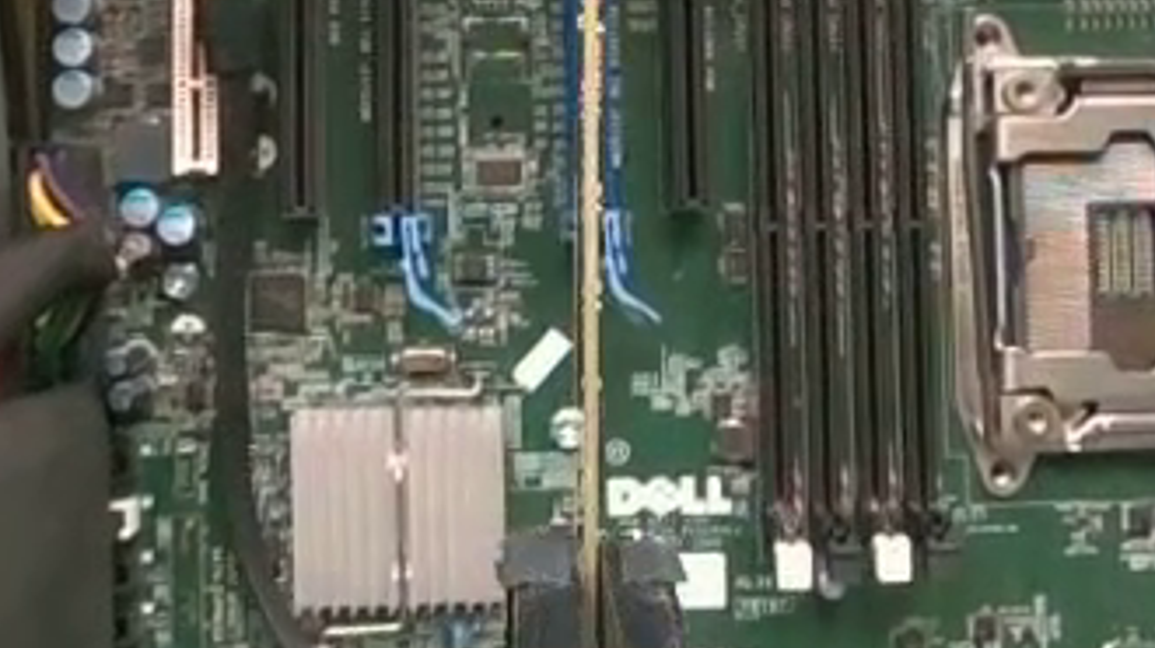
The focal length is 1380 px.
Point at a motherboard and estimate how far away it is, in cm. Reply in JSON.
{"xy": [1030, 309], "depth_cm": 29.5}
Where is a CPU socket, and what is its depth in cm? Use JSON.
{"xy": [1125, 208], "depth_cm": 29.6}
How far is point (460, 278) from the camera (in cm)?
29.5
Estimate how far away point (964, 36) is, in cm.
30.1
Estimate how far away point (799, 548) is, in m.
0.279
